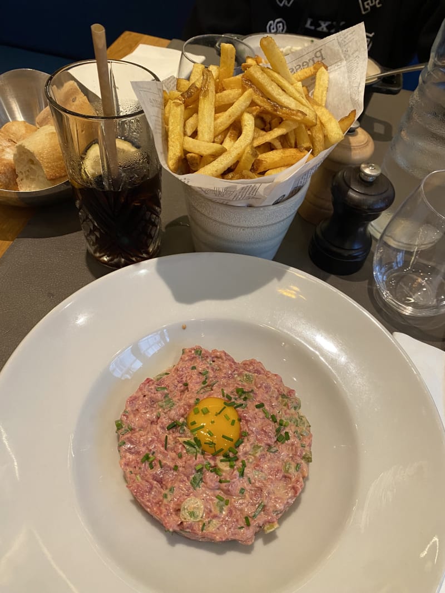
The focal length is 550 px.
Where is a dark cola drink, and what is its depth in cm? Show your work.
Location: (120, 213)
Opposite edges: (119, 163), (123, 265)
Size in pixels = √((123 − 119)² + (265 − 163)²) = 102 px
True size ≈ 6.7 cm
Distance from the camera = focal length × true size ÷ size in pixels = 550 × 6.7 ÷ 102 = 36.1 cm
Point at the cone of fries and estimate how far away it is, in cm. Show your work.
Location: (256, 131)
Opposite edges: (186, 192), (364, 34)
Size in pixels = √((364 − 186)² + (192 − 34)²) = 238 px
True size ≈ 14.3 cm
Distance from the camera = focal length × true size ÷ size in pixels = 550 × 14.3 ÷ 238 = 33.0 cm
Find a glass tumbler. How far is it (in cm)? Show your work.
Location: (109, 159)
Opposite edges: (88, 61), (132, 263)
Size in pixels = √((132 − 88)² + (263 − 61)²) = 207 px
True size ≈ 12.9 cm
Distance from the camera = focal length × true size ÷ size in pixels = 550 × 12.9 ÷ 207 = 34.3 cm
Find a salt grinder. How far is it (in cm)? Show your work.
Location: (350, 218)
Opposite edges: (328, 272), (373, 164)
Size in pixels = √((373 − 328)² + (272 − 164)²) = 117 px
True size ≈ 8.0 cm
Distance from the camera = focal length × true size ÷ size in pixels = 550 × 8.0 ÷ 117 = 37.6 cm
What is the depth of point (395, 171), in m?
0.434
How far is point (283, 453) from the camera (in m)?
0.303
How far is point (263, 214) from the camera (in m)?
0.335
